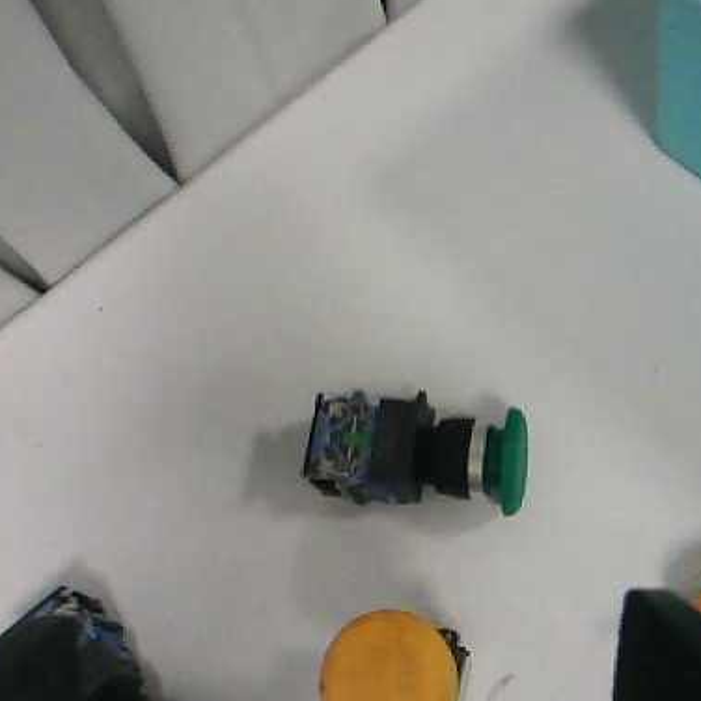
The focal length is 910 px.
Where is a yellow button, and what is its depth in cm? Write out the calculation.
Pixel: (390, 673)
Endpoints: (321, 684), (457, 684)
Apparent size = 457 - 321 = 136 px
Actual size ≈ 3.8 cm
Distance = focal length * actual size / apparent size = 910 * 3.8 / 136 = 25.4 cm
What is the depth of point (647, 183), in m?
0.380
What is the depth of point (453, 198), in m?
0.396
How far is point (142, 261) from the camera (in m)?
0.414
